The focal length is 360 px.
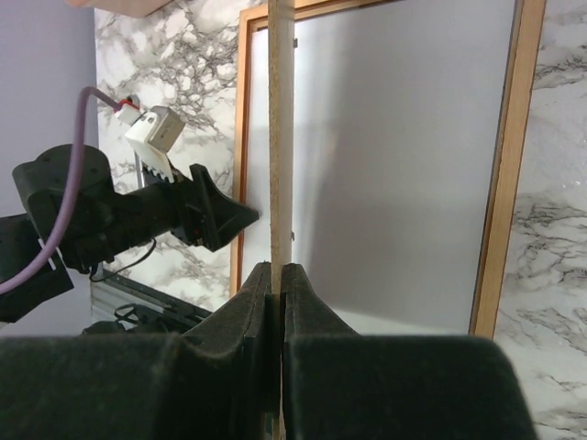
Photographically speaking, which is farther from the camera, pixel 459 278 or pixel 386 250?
pixel 386 250

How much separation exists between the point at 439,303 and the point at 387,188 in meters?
0.13

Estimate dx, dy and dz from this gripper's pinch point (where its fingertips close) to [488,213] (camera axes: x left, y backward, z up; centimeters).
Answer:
(-18.2, -17.7, 2.8)

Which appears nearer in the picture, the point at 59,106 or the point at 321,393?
the point at 321,393

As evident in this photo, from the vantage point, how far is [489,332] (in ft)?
1.06

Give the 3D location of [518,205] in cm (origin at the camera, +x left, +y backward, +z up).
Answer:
(-19.6, -31.4, 1.4)

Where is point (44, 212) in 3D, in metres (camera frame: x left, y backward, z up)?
(0.204, -0.290, 0.008)

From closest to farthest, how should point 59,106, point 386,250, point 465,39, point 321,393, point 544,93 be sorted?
point 321,393
point 544,93
point 465,39
point 386,250
point 59,106

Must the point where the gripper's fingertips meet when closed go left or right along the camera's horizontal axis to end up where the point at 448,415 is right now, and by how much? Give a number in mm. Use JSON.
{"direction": "right", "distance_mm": 19}

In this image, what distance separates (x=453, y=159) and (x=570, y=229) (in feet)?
0.37

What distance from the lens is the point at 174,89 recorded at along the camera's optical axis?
581mm

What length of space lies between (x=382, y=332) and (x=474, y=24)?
32.0 centimetres

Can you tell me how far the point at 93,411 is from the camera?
3.0cm

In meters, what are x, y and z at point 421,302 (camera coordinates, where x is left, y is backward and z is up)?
(-0.131, -0.375, -0.085)

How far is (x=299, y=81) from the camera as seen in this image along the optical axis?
0.44m

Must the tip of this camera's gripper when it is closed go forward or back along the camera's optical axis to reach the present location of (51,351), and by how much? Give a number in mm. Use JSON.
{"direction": "back", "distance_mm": 116}

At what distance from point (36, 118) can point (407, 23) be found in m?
0.71

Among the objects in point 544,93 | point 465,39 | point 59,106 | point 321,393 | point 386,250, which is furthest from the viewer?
point 59,106

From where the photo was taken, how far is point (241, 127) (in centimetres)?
48.1

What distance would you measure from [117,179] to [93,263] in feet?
1.39

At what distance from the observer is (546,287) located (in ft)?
1.01

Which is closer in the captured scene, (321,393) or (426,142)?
(321,393)

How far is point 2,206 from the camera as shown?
673 mm

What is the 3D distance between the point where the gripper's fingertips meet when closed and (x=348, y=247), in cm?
27.9

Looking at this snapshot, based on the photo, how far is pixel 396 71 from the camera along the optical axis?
366mm

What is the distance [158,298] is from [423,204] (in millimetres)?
517

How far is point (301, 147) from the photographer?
0.44 meters
